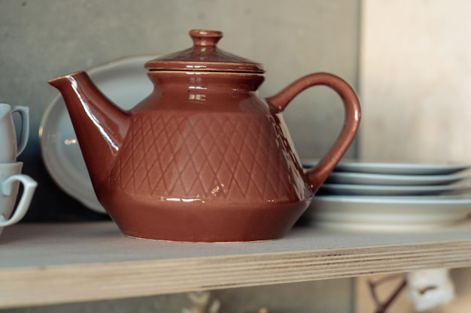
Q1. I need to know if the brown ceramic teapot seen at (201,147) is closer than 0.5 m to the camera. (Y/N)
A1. N

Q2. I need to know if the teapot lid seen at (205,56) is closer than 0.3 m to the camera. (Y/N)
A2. N

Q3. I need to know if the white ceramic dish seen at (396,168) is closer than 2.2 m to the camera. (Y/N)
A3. Y

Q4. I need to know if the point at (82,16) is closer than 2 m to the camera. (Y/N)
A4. Y

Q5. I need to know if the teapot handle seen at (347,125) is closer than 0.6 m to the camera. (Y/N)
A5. N

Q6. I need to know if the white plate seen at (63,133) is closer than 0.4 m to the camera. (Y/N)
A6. N

